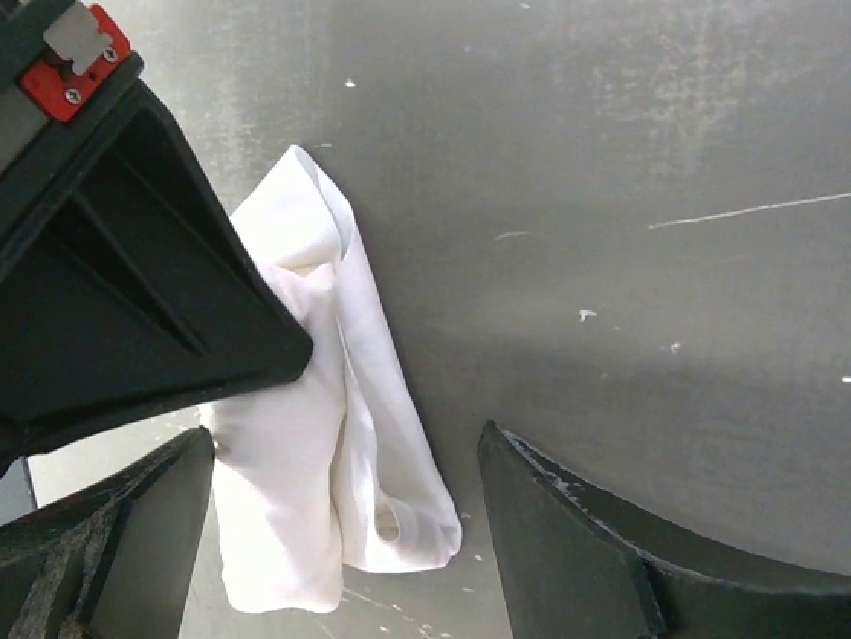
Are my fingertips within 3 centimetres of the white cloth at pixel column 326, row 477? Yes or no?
yes
